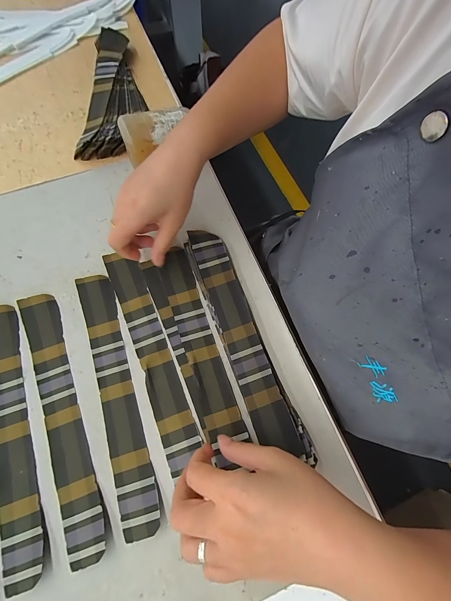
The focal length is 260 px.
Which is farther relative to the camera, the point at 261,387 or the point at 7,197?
the point at 7,197

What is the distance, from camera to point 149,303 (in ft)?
0.994

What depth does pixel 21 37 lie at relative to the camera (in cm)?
45.0

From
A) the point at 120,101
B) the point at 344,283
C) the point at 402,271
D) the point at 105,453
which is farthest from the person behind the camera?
the point at 120,101

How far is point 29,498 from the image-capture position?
0.237 metres

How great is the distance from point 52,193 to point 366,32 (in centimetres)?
37.7

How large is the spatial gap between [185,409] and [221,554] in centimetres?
11.6

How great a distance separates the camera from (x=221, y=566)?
17.1cm

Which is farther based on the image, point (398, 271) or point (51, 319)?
point (51, 319)

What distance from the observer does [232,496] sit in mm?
171

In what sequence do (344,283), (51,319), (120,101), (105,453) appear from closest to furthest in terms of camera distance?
(344,283) < (105,453) < (51,319) < (120,101)

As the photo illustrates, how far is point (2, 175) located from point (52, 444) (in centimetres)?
35.9

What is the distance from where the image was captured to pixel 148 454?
0.251 meters

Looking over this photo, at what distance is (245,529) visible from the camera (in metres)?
0.163

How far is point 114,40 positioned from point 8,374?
529 mm

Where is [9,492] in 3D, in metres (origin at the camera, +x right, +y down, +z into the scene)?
(-0.198, 0.176, 0.239)

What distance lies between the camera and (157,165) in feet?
0.804

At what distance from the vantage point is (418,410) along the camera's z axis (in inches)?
7.23

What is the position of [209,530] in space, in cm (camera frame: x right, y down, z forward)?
(-1.0, 15.3, 17.3)

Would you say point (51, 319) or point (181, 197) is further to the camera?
point (51, 319)

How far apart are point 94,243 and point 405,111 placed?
325mm

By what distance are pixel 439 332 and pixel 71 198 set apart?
1.382 ft

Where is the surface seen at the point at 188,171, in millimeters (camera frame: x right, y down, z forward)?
(-36, -125, 252)
